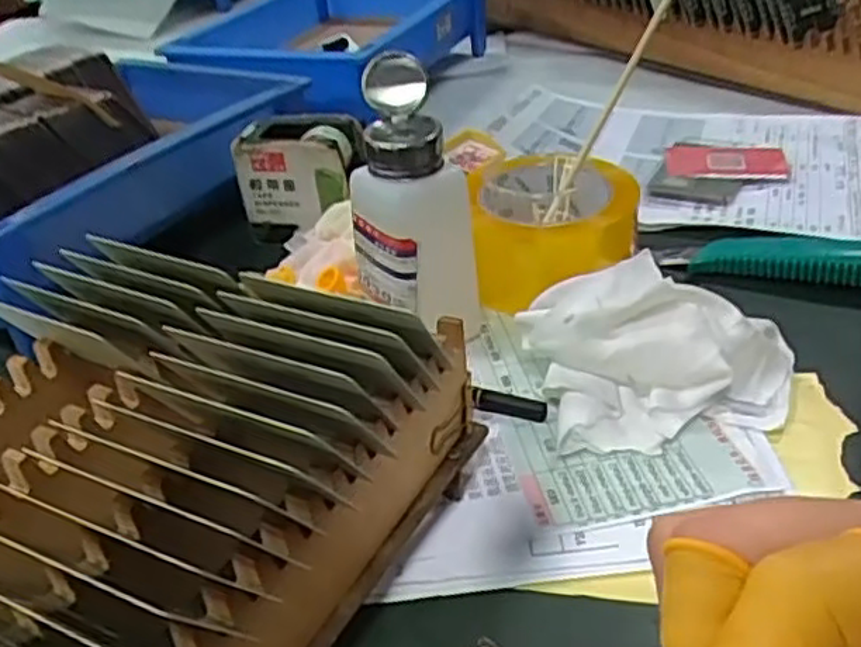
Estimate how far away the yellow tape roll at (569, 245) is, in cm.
52.7
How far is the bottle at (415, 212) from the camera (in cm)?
44.8
